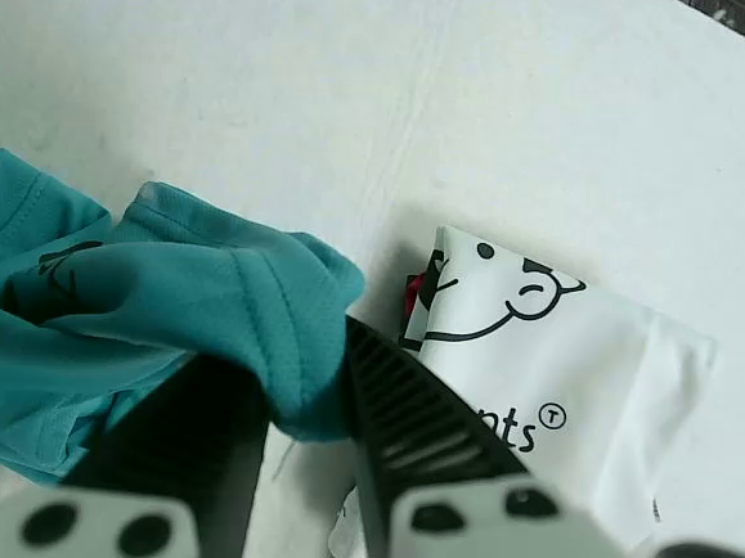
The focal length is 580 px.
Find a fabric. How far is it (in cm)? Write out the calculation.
Pixel: (588, 381)
Edge pixels: (404, 333), (672, 444)
Size in the image = √((672 - 404)² + (444 - 333)²) = 290 px
Physical size ≈ 14.0 cm
Depth = focal length · physical size / size in the image = 580 · 14.0 / 290 = 28.0 cm
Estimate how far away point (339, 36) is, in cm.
31.6
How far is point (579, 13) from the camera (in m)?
0.36
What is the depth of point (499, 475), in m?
0.08
